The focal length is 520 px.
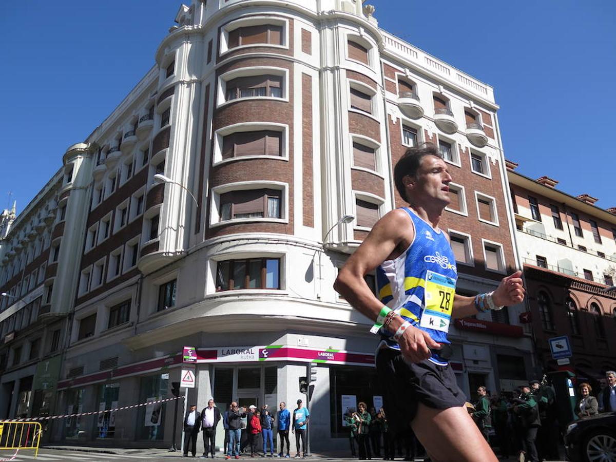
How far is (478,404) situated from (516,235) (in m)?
19.6

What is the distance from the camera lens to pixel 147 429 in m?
21.6

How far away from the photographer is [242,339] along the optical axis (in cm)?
1948

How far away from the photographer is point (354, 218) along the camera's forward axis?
21812 millimetres

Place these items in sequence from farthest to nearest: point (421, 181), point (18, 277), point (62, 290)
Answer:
1. point (18, 277)
2. point (62, 290)
3. point (421, 181)

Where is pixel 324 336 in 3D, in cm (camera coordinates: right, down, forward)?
(63, 409, 2016)

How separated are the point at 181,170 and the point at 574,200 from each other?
27.1 m

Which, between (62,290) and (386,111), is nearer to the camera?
(386,111)

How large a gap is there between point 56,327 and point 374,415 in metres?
24.1

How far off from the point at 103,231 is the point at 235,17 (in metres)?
15.0

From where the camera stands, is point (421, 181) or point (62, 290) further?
point (62, 290)

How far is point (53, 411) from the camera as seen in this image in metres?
29.0

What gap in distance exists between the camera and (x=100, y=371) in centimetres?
2566

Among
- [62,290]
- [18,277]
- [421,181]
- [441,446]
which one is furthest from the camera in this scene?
[18,277]

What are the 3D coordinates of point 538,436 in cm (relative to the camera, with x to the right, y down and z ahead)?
(551, 492, 1246)

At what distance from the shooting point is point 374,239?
2.66 meters

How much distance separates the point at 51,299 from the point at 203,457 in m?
20.8

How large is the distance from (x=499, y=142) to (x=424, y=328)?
32.8 meters

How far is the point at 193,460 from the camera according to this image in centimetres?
1422

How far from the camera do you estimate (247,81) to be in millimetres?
24047

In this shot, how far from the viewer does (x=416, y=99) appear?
92.9 ft

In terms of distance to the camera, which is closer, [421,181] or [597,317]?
[421,181]

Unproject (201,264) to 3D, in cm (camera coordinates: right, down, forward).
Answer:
(-427, 133, 2095)
